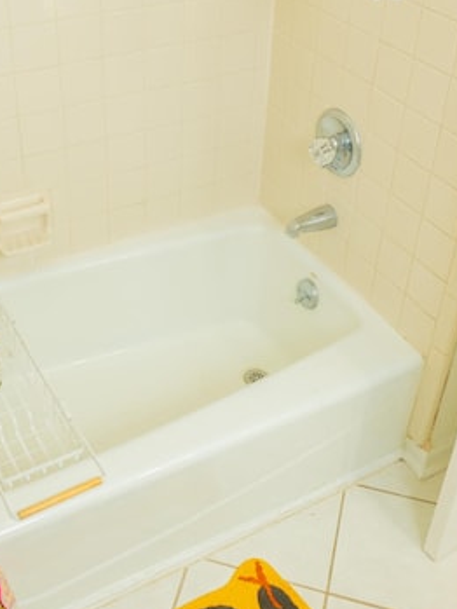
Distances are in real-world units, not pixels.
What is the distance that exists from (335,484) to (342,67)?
964 mm

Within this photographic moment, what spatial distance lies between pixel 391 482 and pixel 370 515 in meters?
0.11

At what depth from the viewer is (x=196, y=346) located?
222cm

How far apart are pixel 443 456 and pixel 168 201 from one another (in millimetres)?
944

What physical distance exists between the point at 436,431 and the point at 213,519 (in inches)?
22.2

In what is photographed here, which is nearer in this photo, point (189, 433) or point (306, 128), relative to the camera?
point (189, 433)

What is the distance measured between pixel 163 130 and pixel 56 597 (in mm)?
1108

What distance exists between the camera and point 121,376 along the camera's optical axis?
6.98 feet

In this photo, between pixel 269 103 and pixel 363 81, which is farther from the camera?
pixel 269 103

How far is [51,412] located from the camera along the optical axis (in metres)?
1.81

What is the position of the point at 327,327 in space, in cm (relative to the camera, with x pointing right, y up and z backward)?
(24, -5, -201)

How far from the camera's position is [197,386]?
2.13 meters

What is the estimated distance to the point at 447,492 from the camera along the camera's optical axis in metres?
1.66

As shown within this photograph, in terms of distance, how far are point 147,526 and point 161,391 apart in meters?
0.53

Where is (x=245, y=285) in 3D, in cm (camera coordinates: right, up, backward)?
(4, 7, -226)

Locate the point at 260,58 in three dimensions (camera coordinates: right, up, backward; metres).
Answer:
(0.09, 0.66, -2.01)

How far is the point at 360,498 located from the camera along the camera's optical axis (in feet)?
6.18

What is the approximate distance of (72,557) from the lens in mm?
1550

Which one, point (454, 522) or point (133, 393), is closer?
point (454, 522)

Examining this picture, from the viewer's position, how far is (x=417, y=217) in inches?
66.4

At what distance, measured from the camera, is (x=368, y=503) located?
1.88 meters
